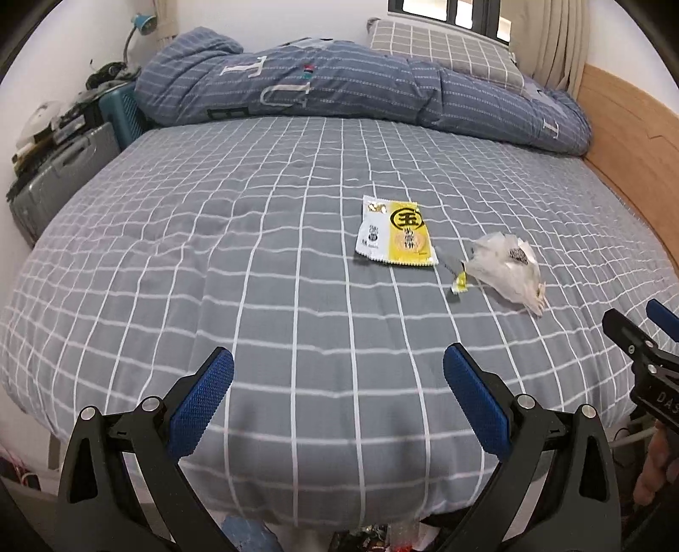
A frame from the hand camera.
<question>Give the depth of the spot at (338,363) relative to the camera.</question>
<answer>Approximately 195 millimetres</answer>
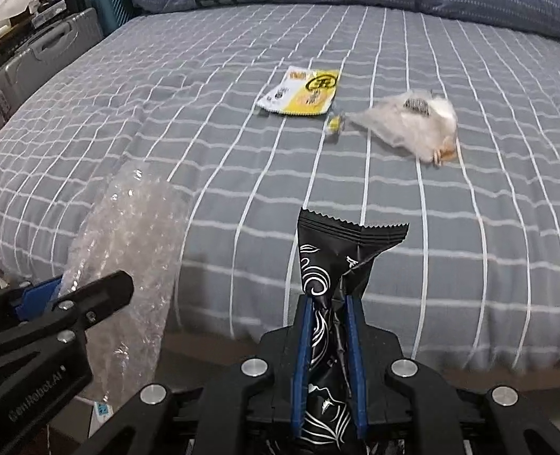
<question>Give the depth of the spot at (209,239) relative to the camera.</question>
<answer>Approximately 266 millimetres</answer>
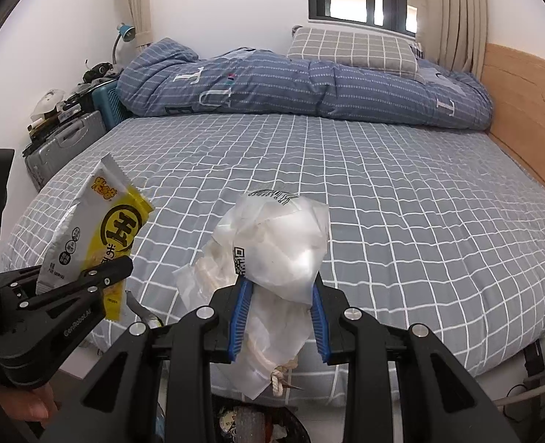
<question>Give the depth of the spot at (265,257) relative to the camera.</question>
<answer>Approximately 101 millimetres</answer>
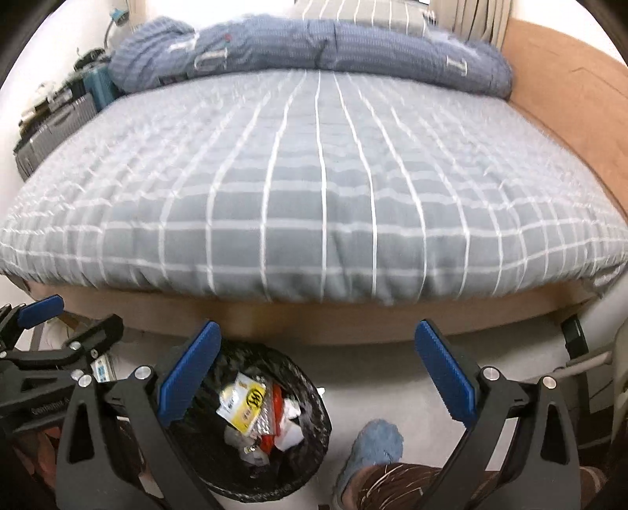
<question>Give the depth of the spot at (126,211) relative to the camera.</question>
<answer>Approximately 191 millimetres</answer>
